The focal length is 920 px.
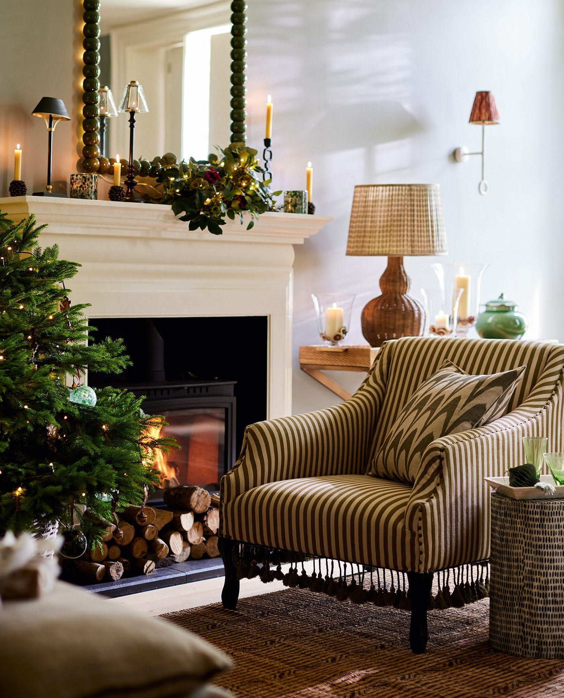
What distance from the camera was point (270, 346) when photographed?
3.93 meters

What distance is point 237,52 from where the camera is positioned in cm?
387

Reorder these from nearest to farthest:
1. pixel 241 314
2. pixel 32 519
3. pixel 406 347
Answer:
pixel 32 519 < pixel 406 347 < pixel 241 314

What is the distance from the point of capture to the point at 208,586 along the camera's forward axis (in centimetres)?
317

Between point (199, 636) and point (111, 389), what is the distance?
2.63ft

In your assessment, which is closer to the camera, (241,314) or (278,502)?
(278,502)

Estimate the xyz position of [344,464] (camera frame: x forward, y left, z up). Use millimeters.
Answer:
(3004, -204, -375)

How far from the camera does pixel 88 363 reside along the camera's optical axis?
2.72 m

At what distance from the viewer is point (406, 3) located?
4.62 meters

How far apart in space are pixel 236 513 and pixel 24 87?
1.71 metres

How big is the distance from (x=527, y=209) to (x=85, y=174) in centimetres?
297

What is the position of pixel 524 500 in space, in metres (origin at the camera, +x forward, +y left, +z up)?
(2.38, -0.63, -0.39)

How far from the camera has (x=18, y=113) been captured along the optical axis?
129 inches

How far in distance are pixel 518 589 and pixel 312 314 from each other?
6.74 ft

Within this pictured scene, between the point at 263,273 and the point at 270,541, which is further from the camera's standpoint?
the point at 263,273

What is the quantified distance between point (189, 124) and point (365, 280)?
1.20 metres

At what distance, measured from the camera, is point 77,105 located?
11.2ft

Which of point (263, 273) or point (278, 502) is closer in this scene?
point (278, 502)

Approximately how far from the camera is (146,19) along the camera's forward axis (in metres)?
3.61

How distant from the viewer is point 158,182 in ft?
11.8

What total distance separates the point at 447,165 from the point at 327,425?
2.36m

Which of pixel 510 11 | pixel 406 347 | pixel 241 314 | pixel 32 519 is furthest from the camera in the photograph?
pixel 510 11

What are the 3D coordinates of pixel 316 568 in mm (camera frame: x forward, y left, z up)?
(3445, -130, -819)
